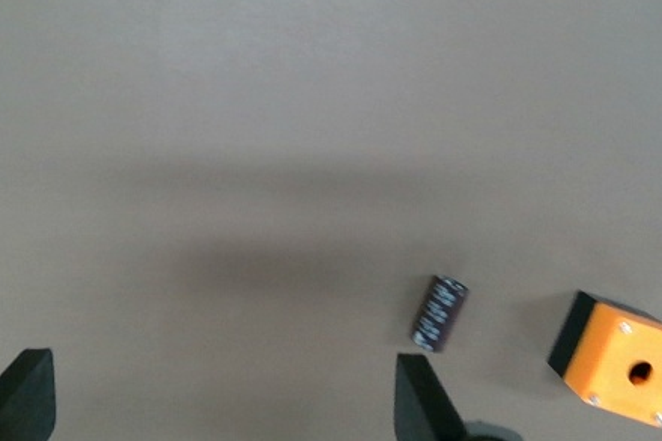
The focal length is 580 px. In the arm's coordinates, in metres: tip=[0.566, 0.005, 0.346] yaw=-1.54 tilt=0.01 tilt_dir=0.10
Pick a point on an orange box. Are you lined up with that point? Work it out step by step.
Orange box: pixel (626, 358)
Going straight down, the gripper lands at: (252, 181)
Offset right in the picture ≈ 0.300 m
Offset up in the picture ≈ -0.140 m
Picture right, in the arm's axes = (cos(yaw), sin(yaw)) = (cos(-1.54), sin(-1.54)) = (0.031, -1.000)
Picture up, in the arm's axes = (-sin(yaw), cos(yaw)) = (1.000, 0.031)
Move = offset right * picture right + offset up * picture up = 0.300 * (0.031, -1.000) + (-0.140) * (1.000, 0.031) = (-0.131, -0.304) m
Target = tip + move = (0.566, 0.005) + (-0.131, -0.304) = (0.435, -0.299) m
Distance to move = sqrt((-0.131)^2 + (-0.304)^2) = 0.331 m
Lined up (within 0.02 m)? 0.331 >= 0.02, so no
